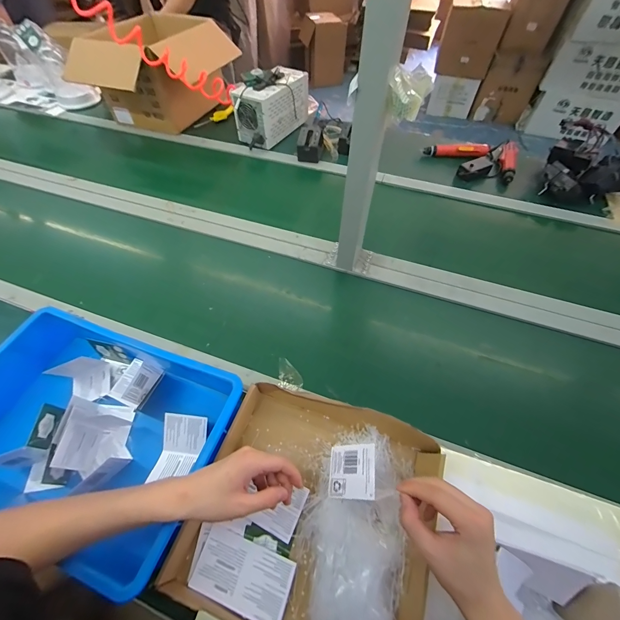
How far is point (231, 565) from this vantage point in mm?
390

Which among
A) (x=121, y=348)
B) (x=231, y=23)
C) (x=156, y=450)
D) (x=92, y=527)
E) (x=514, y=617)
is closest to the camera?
(x=514, y=617)

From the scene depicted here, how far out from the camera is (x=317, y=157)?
919mm

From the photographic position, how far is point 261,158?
38.30 inches

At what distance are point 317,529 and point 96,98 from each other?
63.67 inches

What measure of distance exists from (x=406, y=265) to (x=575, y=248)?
1.743 ft

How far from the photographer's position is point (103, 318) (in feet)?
2.067

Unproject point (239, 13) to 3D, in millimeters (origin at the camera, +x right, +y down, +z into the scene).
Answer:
(-451, -1886, 1873)

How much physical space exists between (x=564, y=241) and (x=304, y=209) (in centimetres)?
79.2

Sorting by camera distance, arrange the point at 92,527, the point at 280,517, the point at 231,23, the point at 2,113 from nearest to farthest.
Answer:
1. the point at 92,527
2. the point at 280,517
3. the point at 2,113
4. the point at 231,23

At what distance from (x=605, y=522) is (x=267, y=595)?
1.522ft

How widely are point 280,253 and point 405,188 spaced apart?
1.479ft

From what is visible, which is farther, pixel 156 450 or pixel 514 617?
pixel 156 450

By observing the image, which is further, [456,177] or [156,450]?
[456,177]

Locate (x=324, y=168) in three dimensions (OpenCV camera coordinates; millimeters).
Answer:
(43, -437, 910)

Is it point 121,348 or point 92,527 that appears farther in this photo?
point 121,348

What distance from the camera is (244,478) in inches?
13.53

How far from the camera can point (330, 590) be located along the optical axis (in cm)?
35.9

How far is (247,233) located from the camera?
760 millimetres

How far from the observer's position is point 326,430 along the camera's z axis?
48.4 cm

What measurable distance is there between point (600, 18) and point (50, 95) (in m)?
2.952

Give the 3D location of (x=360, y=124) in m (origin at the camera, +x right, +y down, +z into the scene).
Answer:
(0.073, -0.269, 0.427)

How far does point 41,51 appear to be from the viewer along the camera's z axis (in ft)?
3.471
